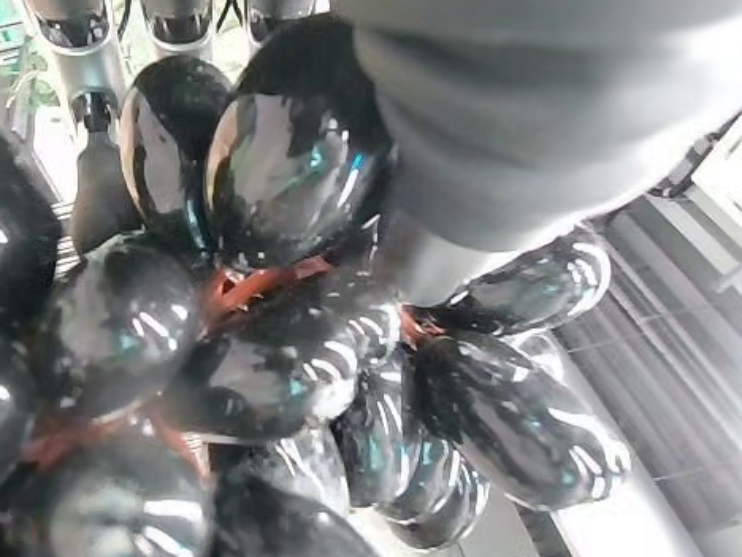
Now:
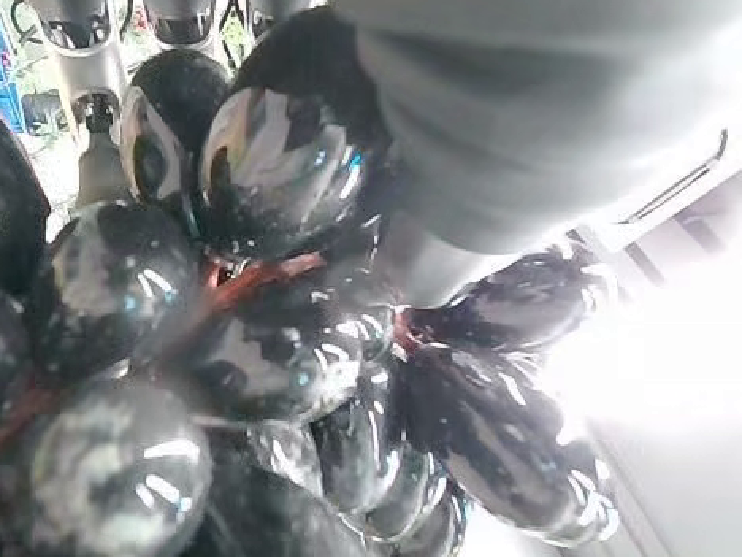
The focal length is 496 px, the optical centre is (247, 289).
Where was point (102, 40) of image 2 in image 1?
on the gripper
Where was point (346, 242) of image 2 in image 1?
moved
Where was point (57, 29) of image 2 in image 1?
on the gripper
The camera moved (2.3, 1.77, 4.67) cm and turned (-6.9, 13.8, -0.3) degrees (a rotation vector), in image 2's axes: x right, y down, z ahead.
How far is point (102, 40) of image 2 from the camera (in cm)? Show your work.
Same point in image 1: it moves with the camera, so can't triangulate
Depth by eye ~ 11.8 cm
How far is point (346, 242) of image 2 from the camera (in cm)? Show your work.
Same point in image 1: it moved, so can't triangulate
Depth by eye ~ 7.2 cm
